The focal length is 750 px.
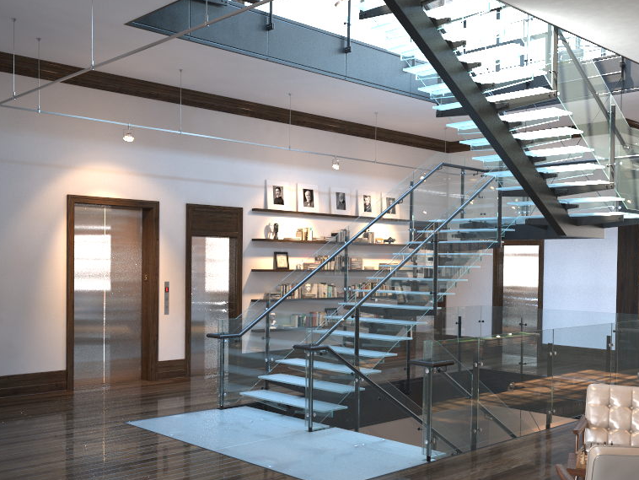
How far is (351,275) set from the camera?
1065 cm

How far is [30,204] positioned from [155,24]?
9.93 feet

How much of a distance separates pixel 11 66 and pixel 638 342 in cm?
890

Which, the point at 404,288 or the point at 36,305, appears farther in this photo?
the point at 36,305

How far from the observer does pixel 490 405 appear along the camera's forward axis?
7463 mm

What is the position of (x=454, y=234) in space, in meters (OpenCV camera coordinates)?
(1.77, -0.06, 9.87)

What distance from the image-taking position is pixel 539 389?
8149 mm

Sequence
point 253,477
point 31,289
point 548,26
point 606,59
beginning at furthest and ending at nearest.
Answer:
1. point 606,59
2. point 31,289
3. point 548,26
4. point 253,477

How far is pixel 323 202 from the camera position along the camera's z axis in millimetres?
13624

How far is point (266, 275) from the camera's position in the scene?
498 inches

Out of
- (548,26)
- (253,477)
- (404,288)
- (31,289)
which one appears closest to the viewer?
(253,477)

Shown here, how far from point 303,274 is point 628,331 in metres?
4.25

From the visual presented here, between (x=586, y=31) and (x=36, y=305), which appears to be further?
(x=36, y=305)

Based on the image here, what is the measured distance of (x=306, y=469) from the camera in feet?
21.1

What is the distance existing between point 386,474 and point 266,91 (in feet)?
22.5

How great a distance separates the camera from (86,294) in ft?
34.8

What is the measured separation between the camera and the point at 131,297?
11.1 meters

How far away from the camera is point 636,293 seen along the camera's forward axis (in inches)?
526

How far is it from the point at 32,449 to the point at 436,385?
385 cm

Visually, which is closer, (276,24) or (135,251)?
(276,24)

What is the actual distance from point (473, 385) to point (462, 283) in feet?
29.0

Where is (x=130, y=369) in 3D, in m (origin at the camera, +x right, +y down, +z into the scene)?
(-2.85, 1.94, 11.07)

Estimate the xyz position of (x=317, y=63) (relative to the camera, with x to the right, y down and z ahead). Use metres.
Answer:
(-0.03, -2.40, 10.36)
